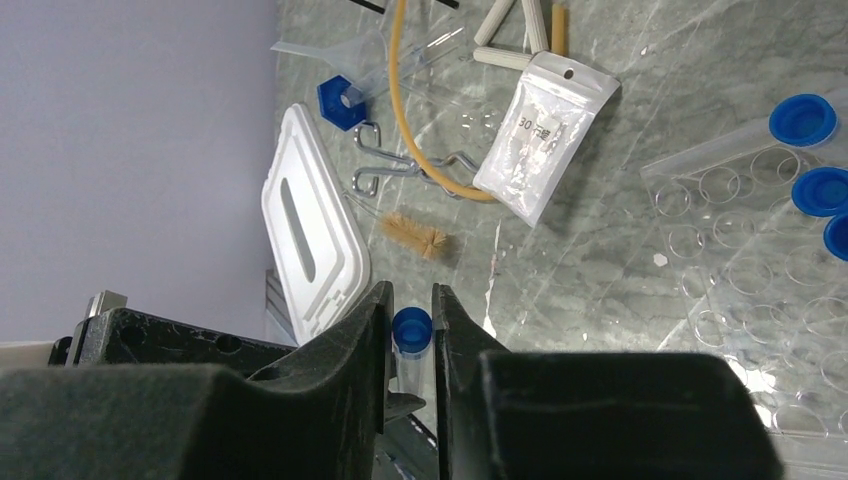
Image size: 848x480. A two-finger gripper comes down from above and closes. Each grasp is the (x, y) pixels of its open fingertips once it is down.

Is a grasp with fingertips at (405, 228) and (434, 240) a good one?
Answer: No

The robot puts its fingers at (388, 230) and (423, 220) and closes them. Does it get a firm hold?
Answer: No

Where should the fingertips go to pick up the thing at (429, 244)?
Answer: [[417, 257], [421, 210]]

